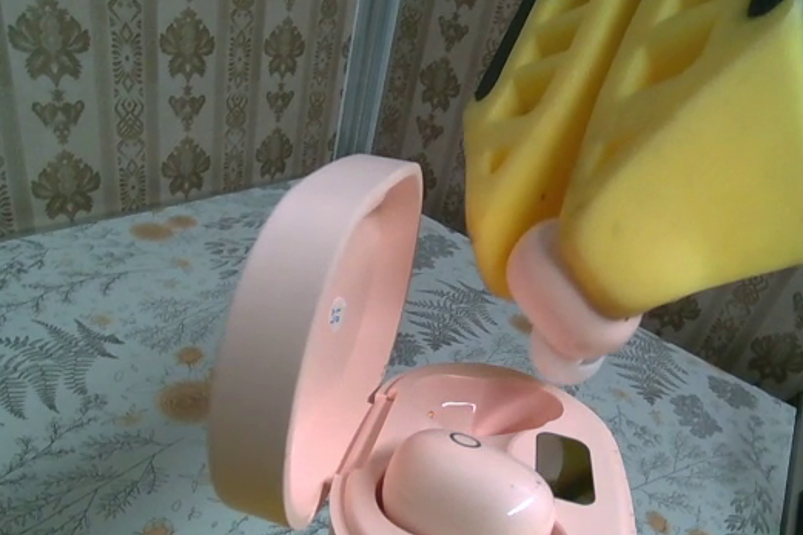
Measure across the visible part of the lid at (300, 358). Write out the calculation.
True size: about 4.6 cm
Edge pixels: (250, 512), (368, 156)
Apparent size = sqrt((368 - 250)^2 + (512 - 156)^2) = 375 px
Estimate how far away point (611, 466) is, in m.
0.088
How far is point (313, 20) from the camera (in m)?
0.771
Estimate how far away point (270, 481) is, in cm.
6.6
